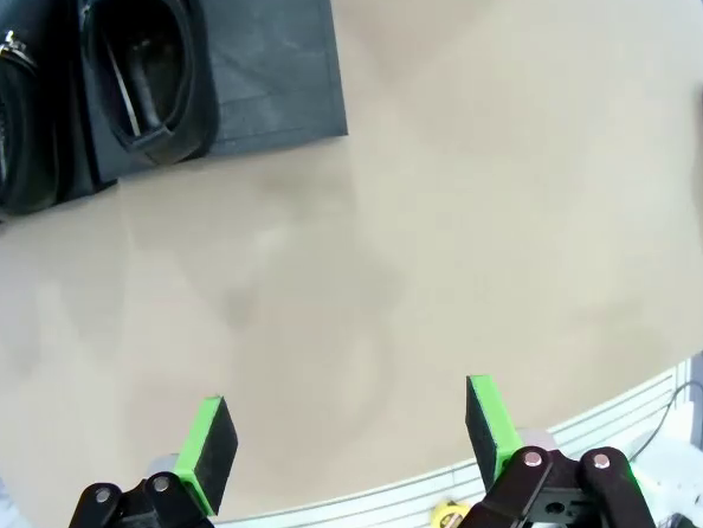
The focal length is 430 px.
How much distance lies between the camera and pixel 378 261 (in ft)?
1.33

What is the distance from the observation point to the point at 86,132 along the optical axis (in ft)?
1.14

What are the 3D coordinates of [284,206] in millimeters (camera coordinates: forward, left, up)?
(404, 63, 55)

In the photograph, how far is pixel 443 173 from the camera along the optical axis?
406 millimetres

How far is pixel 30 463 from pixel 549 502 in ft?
1.96

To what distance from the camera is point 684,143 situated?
1.335 ft

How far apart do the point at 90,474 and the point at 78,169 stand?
35.0 centimetres

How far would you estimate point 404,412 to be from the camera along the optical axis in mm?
407

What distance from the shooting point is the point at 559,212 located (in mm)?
407

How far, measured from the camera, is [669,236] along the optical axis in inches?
16.08

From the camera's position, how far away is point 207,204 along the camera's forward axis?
1.322 ft

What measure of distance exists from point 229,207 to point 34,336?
0.942ft

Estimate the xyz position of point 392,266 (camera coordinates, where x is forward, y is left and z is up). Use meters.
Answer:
(0.406, -0.039, -0.003)

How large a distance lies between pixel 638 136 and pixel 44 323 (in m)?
0.72

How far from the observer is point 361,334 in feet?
1.33

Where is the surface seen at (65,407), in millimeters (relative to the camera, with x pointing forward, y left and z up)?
(403, 332, -165)

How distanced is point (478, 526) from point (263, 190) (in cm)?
36.7

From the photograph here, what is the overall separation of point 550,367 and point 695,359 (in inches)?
8.96
